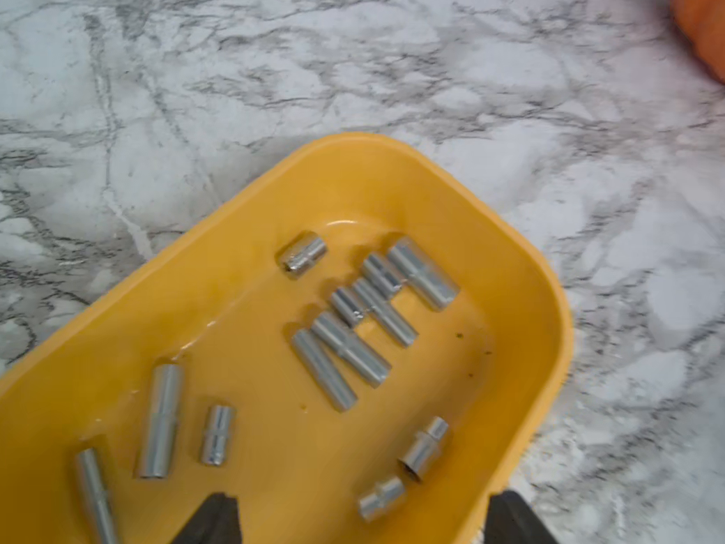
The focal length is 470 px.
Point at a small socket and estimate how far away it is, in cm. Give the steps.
Location: (383, 496)
Opposite edges: (360, 516), (401, 481)
Size in pixels = sqrt((401 - 360)^2 + (516 - 481)^2) = 54 px
Real size ≈ 2.4 cm
Distance from the camera = focal length * real size / size in pixels = 470 * 2.4 / 54 = 20.9 cm
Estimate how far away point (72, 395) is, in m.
0.20
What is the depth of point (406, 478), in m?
0.23
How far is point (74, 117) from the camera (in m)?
0.29
